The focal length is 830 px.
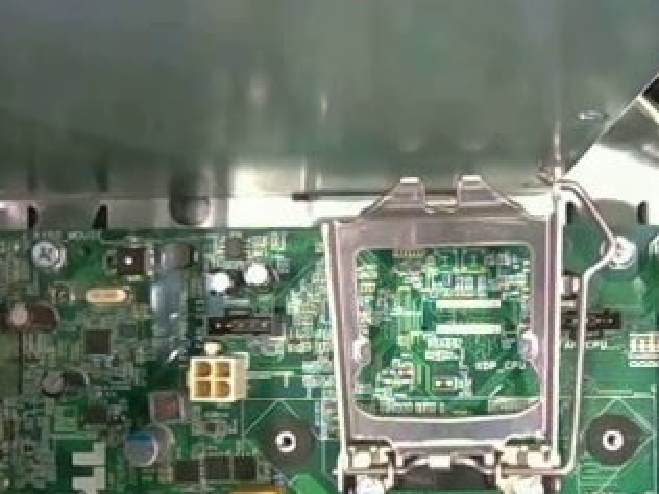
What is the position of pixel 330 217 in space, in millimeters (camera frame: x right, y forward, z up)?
(1, 200, 7)

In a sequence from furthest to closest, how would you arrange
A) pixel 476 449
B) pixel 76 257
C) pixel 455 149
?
pixel 76 257, pixel 476 449, pixel 455 149

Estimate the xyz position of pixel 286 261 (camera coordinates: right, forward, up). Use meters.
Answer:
(-0.010, 0.195, -0.004)

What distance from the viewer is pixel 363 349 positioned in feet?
0.592

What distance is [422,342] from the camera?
0.622 feet

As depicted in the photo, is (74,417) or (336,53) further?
(74,417)

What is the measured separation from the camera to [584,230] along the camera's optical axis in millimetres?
188

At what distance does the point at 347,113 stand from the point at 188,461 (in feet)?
0.337

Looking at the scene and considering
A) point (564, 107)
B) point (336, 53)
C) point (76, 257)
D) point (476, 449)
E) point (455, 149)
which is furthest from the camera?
point (76, 257)

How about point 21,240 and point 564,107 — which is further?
point 21,240

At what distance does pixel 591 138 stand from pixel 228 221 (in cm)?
9.5

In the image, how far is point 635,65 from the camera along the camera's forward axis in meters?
0.100

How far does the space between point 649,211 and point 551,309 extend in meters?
0.048

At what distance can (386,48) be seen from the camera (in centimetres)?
9.6

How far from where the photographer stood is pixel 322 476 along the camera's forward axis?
0.189 metres

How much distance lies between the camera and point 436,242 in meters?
0.168

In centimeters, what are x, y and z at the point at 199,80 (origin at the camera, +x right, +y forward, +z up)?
(-1.7, 11.1, 2.1)

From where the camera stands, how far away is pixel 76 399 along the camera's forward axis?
0.198 meters

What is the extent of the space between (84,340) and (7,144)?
0.063m

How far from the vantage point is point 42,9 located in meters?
0.088

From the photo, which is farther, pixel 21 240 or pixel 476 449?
pixel 21 240

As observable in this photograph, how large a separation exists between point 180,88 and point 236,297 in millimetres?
85

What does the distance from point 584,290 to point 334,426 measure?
65mm
